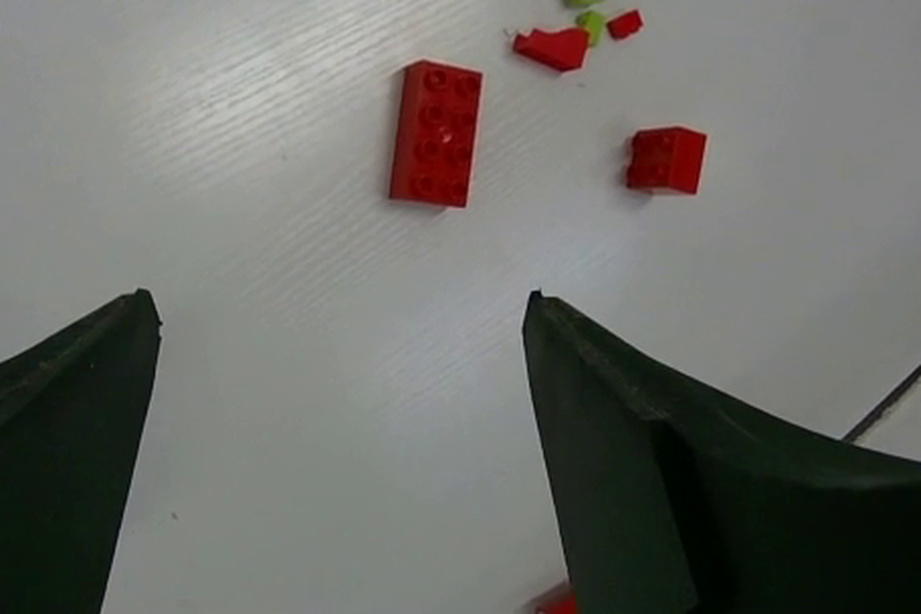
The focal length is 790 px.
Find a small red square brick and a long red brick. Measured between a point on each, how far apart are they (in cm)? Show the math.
Small red square brick: pixel (667, 158), depth: about 39.3 cm
Long red brick: pixel (437, 134), depth: about 35.7 cm
Gap in the image plane: about 11.8 cm
Depth gap = 39.3 - 35.7 = 3.6 cm
Total distance = sqrt(gap in the image plane^2 + depth gap^2) = sqrt(11.8^2 + 3.6^2) = 12.3 cm
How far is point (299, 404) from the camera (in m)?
0.356
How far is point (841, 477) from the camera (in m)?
0.062
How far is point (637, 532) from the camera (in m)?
0.090
